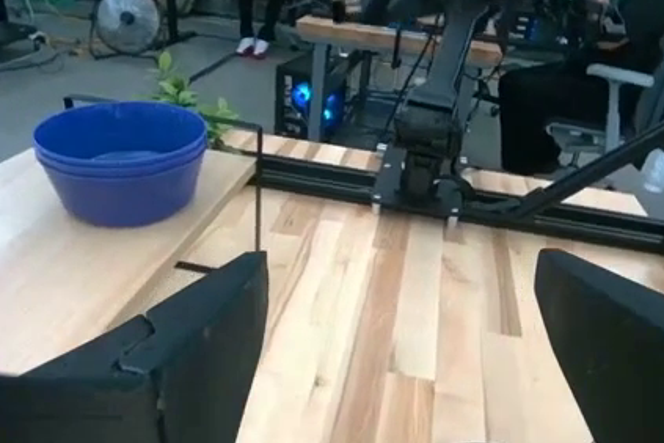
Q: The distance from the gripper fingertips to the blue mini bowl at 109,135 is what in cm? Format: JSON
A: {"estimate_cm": 40.0}
